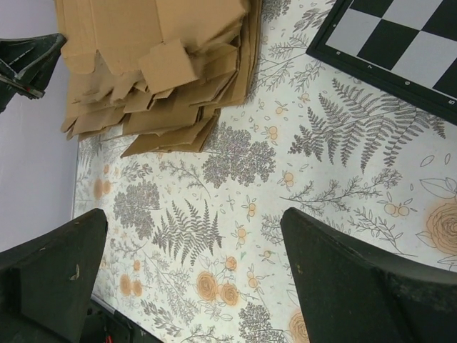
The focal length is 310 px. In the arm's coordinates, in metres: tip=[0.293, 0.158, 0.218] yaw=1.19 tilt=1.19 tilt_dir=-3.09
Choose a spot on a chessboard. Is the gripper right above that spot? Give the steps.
Chessboard: pixel (414, 46)
Where the gripper would land: (358, 212)
Error right in the image ≈ 0.061 m
Error up in the image ≈ 0.135 m
Image right, in the arm's axes = (cos(yaw), sin(yaw)) = (cos(1.19), sin(1.19)) = (0.372, 0.928)
Image up, in the arm's axes = (-sin(yaw), cos(yaw)) = (-0.928, 0.372)
Move = error right * image right + error up * image up = 0.061 * (0.372, 0.928) + 0.135 * (-0.928, 0.372) = (-0.103, 0.107) m
New position = tip + move = (0.293, 0.158) + (-0.103, 0.107) = (0.190, 0.265) m
Length of the move = sqrt((-0.103)^2 + 0.107^2) = 0.149 m
Lined up (within 0.02 m)? 0.149 >= 0.02, so no
